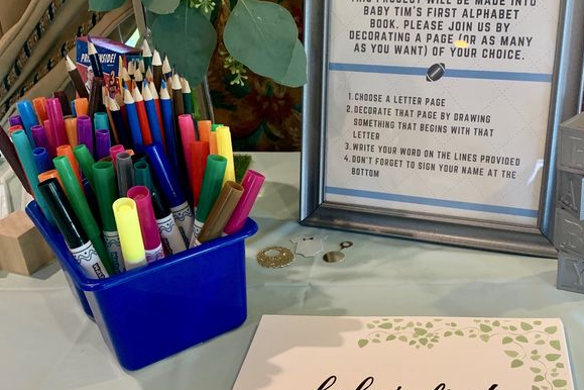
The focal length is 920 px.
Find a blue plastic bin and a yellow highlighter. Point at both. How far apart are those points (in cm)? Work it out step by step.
Blue plastic bin: pixel (162, 296), depth ≈ 68.4 cm
Yellow highlighter: pixel (129, 232), depth ≈ 65.4 cm
Offset in the image plane ≈ 5.0 cm
Depth offset = 68.4 - 65.4 = 3.0 cm
Distance = sqrt(offset in the image plane^2 + depth offset^2) = sqrt(5.0^2 + 3.0^2) = 5.8 cm
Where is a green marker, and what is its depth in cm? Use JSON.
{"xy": [82, 208], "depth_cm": 67.2}
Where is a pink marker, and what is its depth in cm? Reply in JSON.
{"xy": [147, 223], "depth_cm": 67.3}
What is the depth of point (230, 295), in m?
0.724
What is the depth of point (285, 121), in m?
1.067
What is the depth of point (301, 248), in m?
0.851
